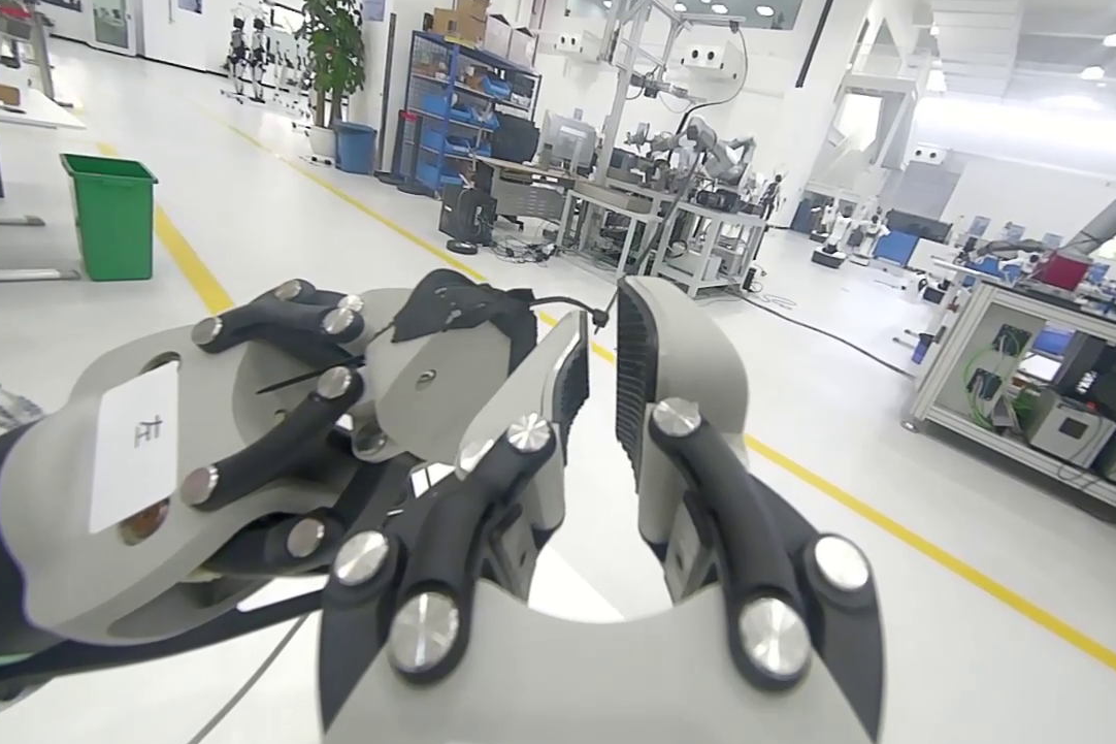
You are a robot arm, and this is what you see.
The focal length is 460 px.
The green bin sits 183 cm from the camera.
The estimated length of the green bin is 54 cm.
